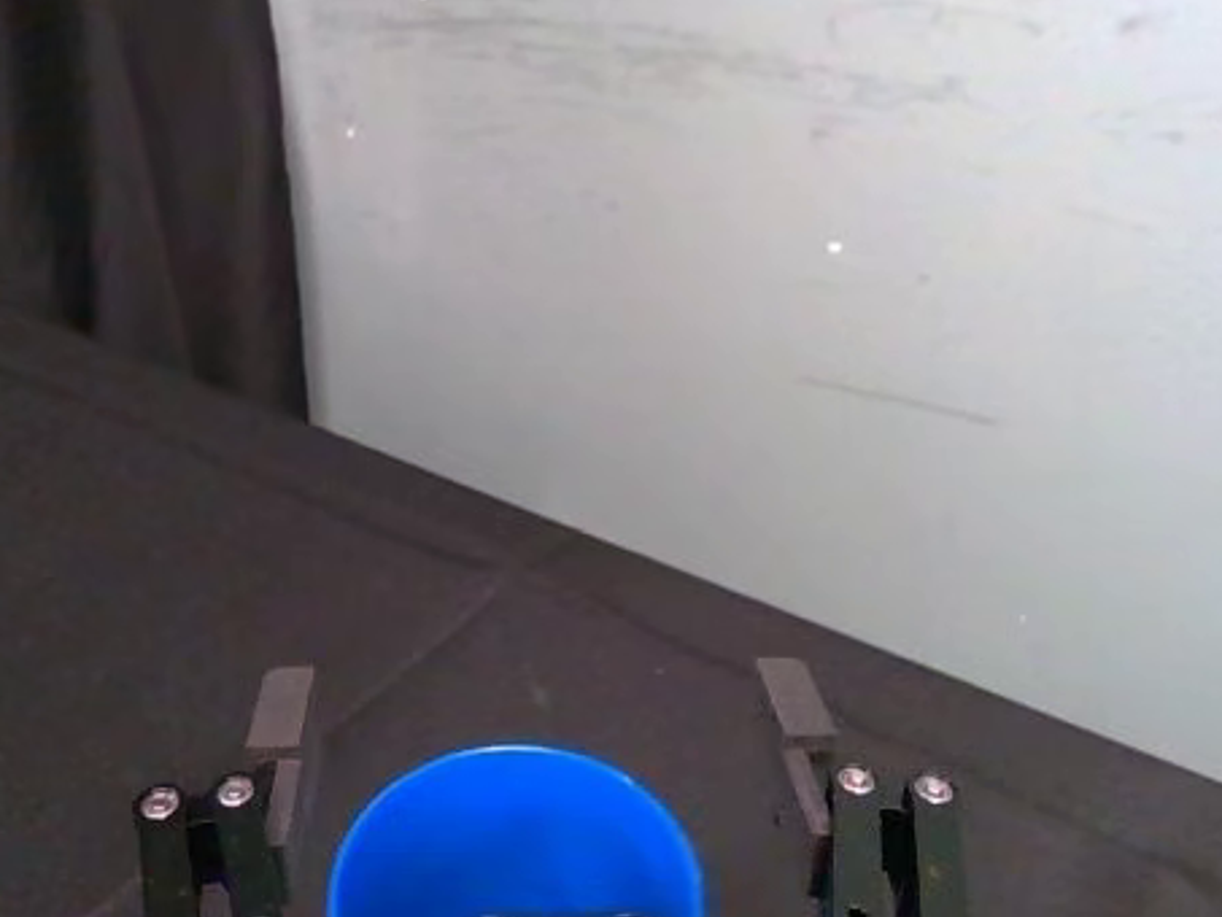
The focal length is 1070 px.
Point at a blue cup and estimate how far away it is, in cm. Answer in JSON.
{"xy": [489, 829], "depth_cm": 22.9}
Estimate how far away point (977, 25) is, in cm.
54.5
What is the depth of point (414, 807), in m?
0.220
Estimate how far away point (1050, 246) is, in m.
0.557
